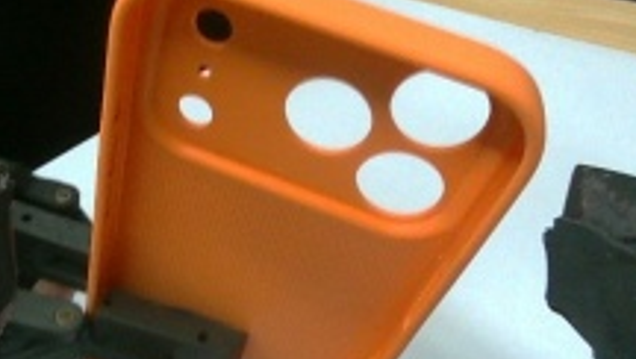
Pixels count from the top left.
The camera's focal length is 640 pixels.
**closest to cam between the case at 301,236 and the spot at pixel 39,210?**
The case at 301,236.

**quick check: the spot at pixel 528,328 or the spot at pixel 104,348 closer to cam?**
The spot at pixel 104,348.

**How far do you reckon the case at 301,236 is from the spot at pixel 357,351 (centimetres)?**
About 3.9 cm.

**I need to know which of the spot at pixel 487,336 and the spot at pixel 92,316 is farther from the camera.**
The spot at pixel 487,336.

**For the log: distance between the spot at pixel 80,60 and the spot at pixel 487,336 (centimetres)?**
About 89.3 cm.

